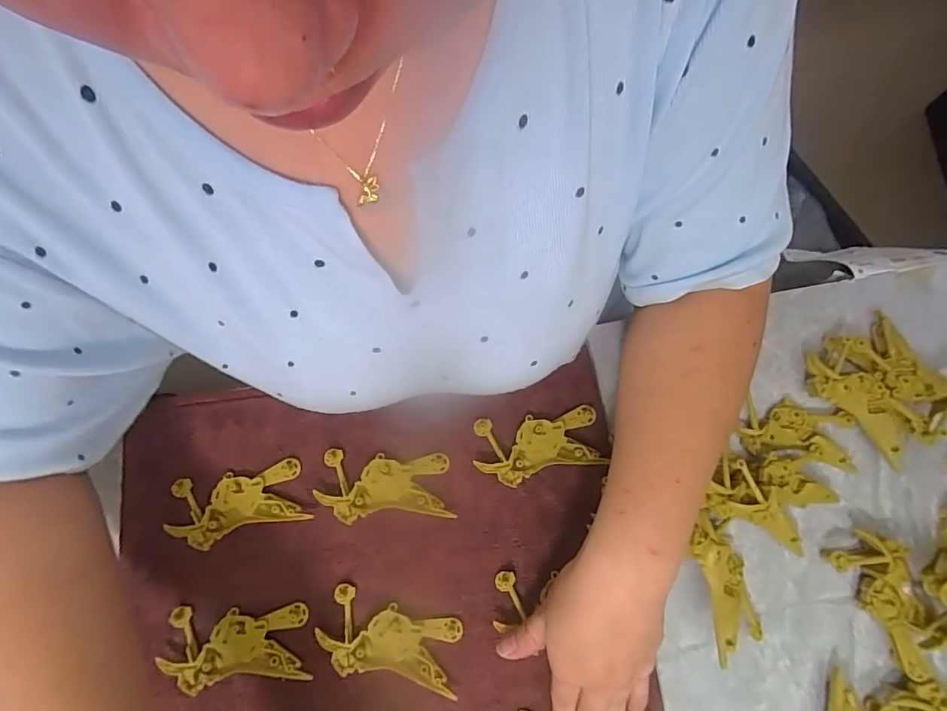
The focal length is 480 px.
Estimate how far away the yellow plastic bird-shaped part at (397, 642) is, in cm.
34.8
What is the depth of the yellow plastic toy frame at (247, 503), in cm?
36.4
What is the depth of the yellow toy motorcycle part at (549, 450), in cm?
38.2
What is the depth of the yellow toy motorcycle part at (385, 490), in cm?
37.3
